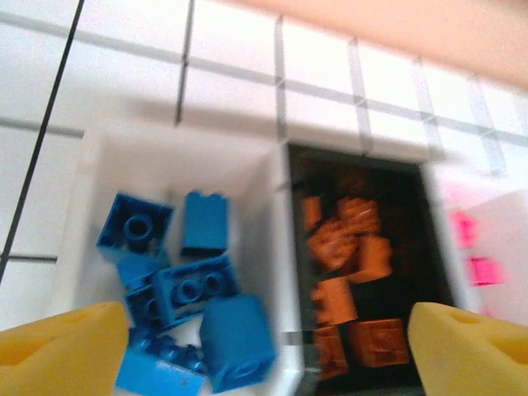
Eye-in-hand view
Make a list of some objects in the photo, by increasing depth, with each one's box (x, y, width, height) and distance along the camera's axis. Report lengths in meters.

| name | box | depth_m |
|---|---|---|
| blue toy brick | [116, 329, 89, 67] | 0.170 |
| blue toy brick | [200, 295, 76, 98] | 0.170 |
| blue toy brick | [97, 191, 77, 75] | 0.176 |
| blue toy brick | [152, 256, 87, 72] | 0.188 |
| blue toy brick | [117, 257, 44, 33] | 0.189 |
| blue toy brick | [125, 285, 38, 47] | 0.195 |
| white plastic bin | [48, 122, 255, 274] | 0.216 |
| blue toy brick | [181, 191, 48, 66] | 0.225 |
| orange toy brick | [314, 327, 34, 53] | 0.229 |
| orange toy brick | [312, 276, 45, 50] | 0.237 |
| black plastic bin | [289, 144, 164, 251] | 0.243 |
| orange toy brick | [349, 318, 60, 50] | 0.245 |
| orange toy brick | [302, 196, 20, 35] | 0.260 |
| orange toy brick | [348, 235, 44, 48] | 0.264 |
| orange toy brick | [308, 219, 50, 52] | 0.266 |
| orange toy brick | [337, 198, 44, 36] | 0.283 |
| pink toy brick | [468, 257, 37, 29] | 0.295 |
| pink toy brick | [450, 210, 26, 39] | 0.321 |

